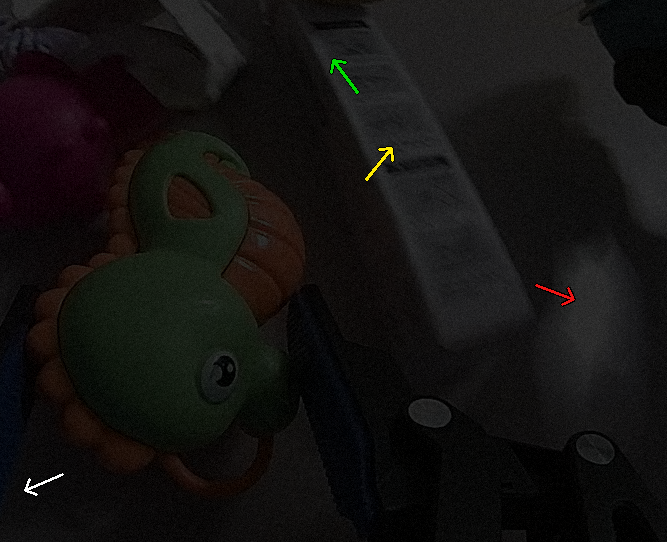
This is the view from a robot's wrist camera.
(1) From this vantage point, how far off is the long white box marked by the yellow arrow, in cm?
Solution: 14.6 centimeters
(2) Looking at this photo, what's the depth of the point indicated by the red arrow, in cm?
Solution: 17.1 centimeters
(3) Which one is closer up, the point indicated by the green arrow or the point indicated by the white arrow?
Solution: The point indicated by the white arrow
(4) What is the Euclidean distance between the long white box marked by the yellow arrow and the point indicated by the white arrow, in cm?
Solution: 12.0 centimeters
